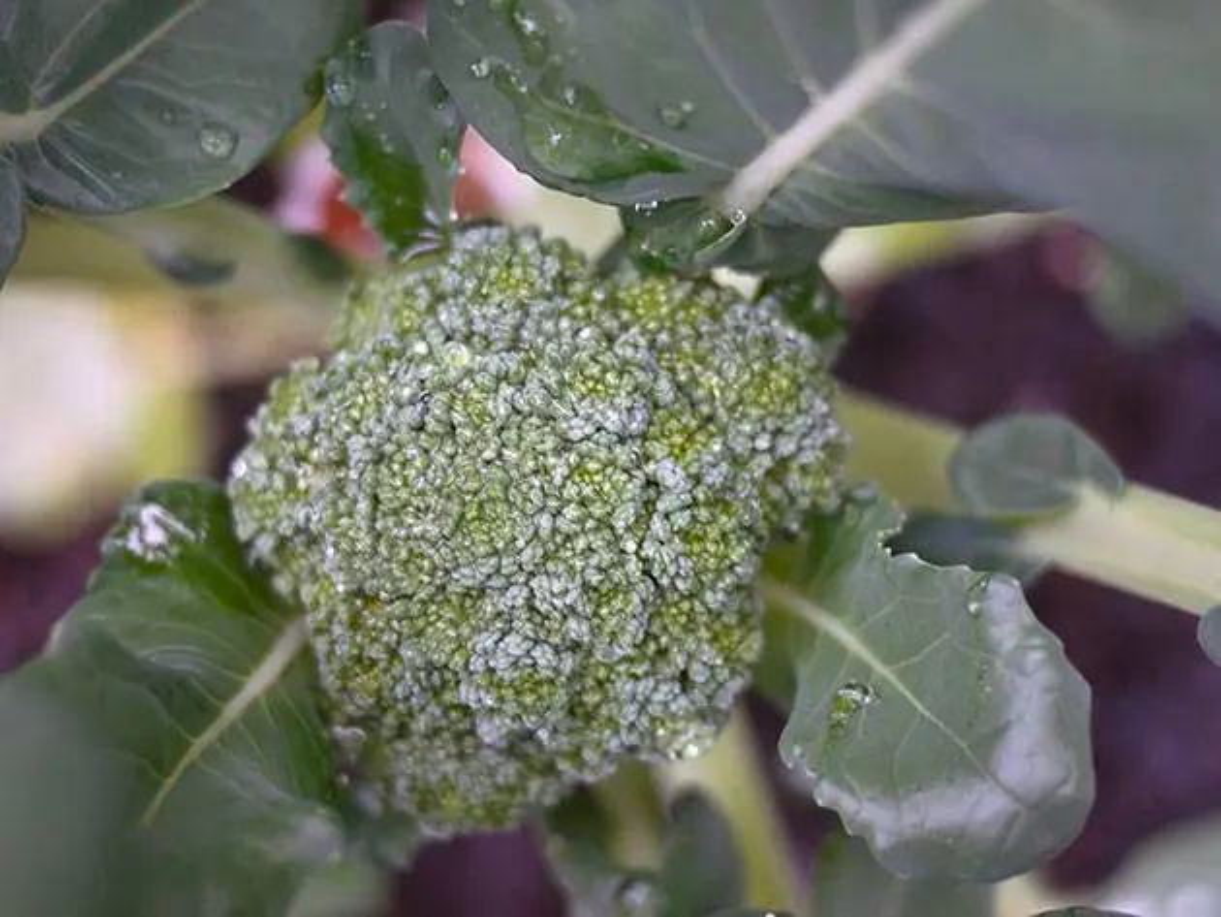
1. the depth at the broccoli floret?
approx. 45.9 cm
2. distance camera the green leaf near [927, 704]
approx. 44.3 cm
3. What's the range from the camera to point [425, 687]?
approx. 47.6 cm
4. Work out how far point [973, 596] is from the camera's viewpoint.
approx. 44.2 cm
